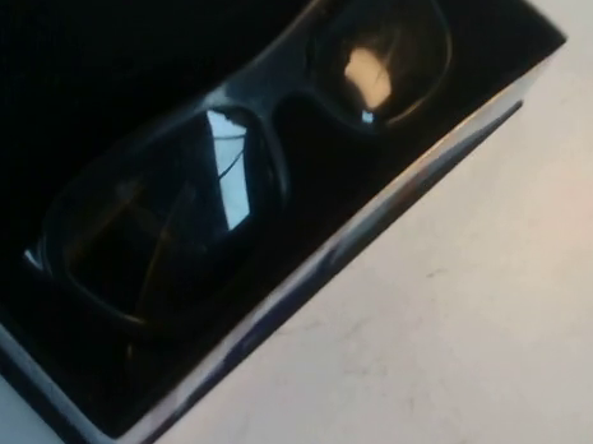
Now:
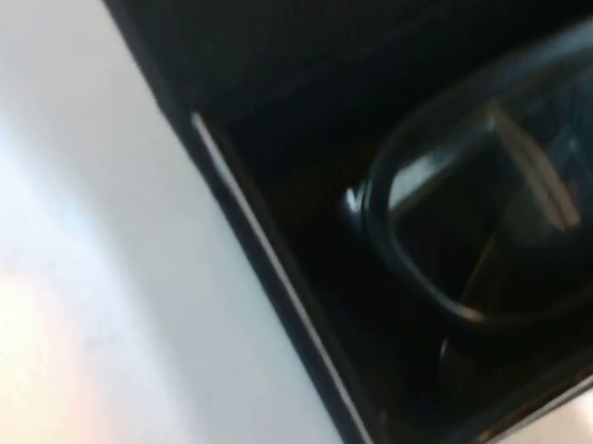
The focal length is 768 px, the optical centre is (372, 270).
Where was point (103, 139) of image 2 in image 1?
out of view
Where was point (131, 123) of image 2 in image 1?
out of view
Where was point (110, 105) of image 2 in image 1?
out of view
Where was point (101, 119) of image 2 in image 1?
out of view
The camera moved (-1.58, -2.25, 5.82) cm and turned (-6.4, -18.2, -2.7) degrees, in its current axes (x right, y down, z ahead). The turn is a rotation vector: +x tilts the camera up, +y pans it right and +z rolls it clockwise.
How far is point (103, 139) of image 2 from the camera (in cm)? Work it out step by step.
In image 1: out of view, so can't triangulate
Depth: about 16.4 cm
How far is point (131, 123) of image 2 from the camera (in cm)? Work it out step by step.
In image 1: out of view, so can't triangulate
Depth: about 16.5 cm
